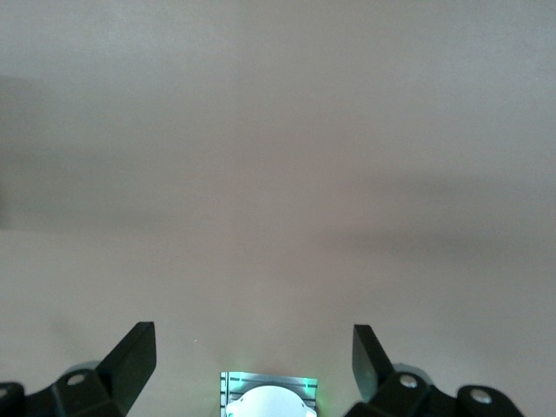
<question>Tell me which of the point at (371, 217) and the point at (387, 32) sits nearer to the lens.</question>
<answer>The point at (387, 32)</answer>
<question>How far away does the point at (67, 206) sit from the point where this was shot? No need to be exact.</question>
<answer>563 millimeters</answer>
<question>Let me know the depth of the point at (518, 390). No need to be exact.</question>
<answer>661 millimeters</answer>
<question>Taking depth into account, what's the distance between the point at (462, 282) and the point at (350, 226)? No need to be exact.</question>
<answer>229 millimeters</answer>
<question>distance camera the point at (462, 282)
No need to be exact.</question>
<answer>586 millimeters</answer>
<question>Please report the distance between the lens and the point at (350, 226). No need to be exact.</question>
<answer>558 millimeters</answer>
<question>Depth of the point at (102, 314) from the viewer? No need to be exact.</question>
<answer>635 millimeters</answer>
